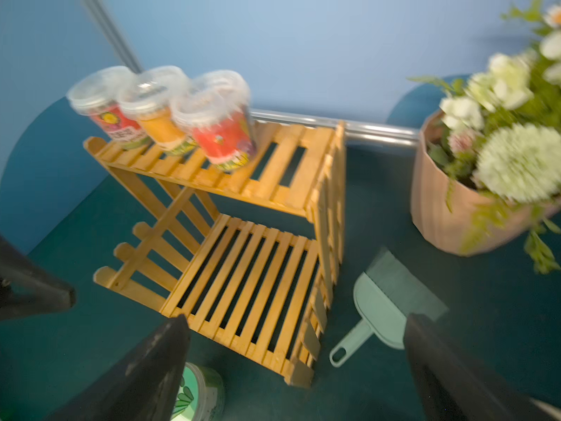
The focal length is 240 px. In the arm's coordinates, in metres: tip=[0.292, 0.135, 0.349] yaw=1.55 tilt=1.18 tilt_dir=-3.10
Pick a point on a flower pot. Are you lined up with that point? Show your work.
Flower pot: at (444, 227)
Going straight down, the gripper lands at: (329, 394)
Error right in the picture ~ 0.206 m
Error up in the picture ~ 0.196 m
Picture right, in the arm's axes = (cos(yaw), sin(yaw)) = (cos(1.55), sin(1.55)) = (0.021, 1.000)
Picture up, in the arm's axes = (-sin(yaw), cos(yaw)) = (-1.000, 0.021)
Move = error right * picture right + error up * picture up = 0.206 * (0.021, 1.000) + 0.196 * (-1.000, 0.021) = (-0.192, 0.210) m
Goal = tip + move = (0.292, 0.135) + (-0.192, 0.210) = (0.100, 0.345) m
Length of the move = sqrt((-0.192)**2 + 0.210**2) = 0.285 m
Lined up (within 0.02 m)? 0.285 >= 0.02, so no
